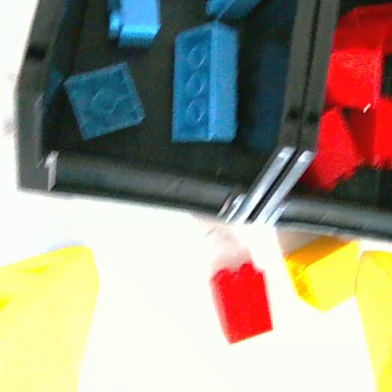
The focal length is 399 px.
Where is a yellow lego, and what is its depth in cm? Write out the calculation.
Pixel: (324, 272)
Edges: (312, 241), (344, 300)
Apparent size = √((344 - 312)² + (300 - 241)²) = 67 px
Actual size ≈ 4.2 cm
Distance from the camera = focal length × actual size / apparent size = 399 × 4.2 / 67 = 25.0 cm
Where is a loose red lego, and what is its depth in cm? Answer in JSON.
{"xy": [242, 302], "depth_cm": 23.9}
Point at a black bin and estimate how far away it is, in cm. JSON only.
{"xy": [387, 88], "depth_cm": 29.7}
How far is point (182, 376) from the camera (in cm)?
24.0
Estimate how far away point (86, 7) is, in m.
0.232
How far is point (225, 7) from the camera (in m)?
0.240
